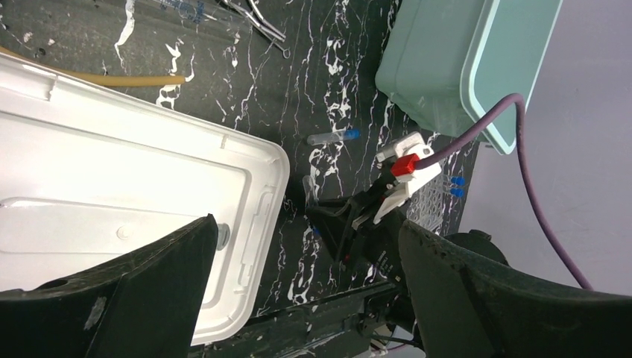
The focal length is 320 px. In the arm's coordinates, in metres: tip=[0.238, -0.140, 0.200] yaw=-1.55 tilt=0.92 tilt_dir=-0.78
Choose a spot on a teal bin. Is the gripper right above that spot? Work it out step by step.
Teal bin: at (463, 52)
Spot straight below the gripper: (161, 158)
Error right in the picture ≈ 0.279 m
Error up in the picture ≈ 0.095 m
Picture right, in the arm's axes = (cos(yaw), sin(yaw)) = (cos(-1.55), sin(-1.55)) = (0.021, -1.000)
Picture up, in the arm's axes = (-sin(yaw), cos(yaw)) = (1.000, 0.021)
Move = error right × picture right + error up × picture up = 0.279 × (0.021, -1.000) + 0.095 × (1.000, 0.021) = (0.101, -0.277) m
Goal = tip + move = (0.238, -0.140) + (0.101, -0.277) = (0.339, -0.417) m
Length of the move = √(0.101² + (-0.277)²) = 0.295 m
Lined up (within 0.02 m)? 0.295 ≥ 0.02, so no
